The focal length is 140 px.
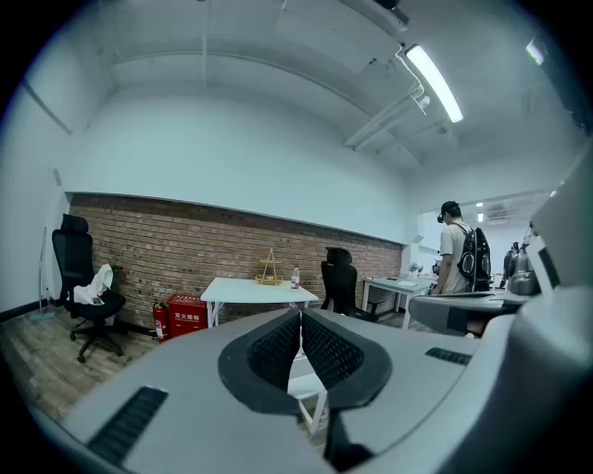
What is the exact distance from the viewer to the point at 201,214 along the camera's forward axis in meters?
1.218

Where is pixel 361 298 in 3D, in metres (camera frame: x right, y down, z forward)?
(0.997, 0.943, 2.029)

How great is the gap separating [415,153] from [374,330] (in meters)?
3.530

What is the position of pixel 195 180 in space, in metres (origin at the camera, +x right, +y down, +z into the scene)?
(-0.964, -0.557, 1.087)

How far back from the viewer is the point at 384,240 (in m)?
2.191

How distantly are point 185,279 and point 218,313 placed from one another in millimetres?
469

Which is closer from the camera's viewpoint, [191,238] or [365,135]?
[191,238]

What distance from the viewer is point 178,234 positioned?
3.663 feet

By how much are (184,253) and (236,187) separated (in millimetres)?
816

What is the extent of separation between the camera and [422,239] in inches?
96.61

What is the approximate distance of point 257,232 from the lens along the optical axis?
1.440 meters

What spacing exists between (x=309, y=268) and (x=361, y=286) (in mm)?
1011

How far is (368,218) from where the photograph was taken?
6.438 feet

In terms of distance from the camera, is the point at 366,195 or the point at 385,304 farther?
the point at 385,304

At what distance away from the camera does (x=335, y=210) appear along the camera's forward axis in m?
1.712

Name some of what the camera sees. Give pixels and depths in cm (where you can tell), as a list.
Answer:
- chair [310, 393]
- desk [256, 290]: 103.8 cm

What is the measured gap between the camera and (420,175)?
2.393 metres

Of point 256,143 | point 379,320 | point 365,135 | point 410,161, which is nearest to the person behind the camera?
point 256,143
